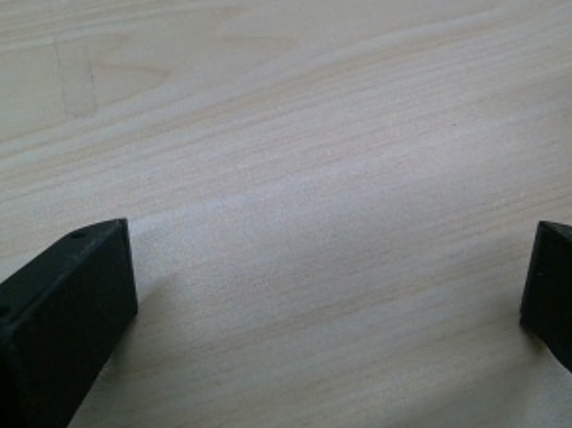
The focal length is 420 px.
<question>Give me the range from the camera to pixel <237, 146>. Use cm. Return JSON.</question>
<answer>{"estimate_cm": 12.2}</answer>
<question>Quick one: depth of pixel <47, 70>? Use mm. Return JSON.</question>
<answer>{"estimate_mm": 137}</answer>
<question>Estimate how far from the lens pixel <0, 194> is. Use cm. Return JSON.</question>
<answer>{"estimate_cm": 11.6}</answer>
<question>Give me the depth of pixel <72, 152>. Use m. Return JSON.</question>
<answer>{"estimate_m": 0.122}</answer>
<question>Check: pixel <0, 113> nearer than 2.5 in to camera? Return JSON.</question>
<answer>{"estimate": false}</answer>
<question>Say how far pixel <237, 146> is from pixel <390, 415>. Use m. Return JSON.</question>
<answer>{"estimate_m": 0.080}</answer>
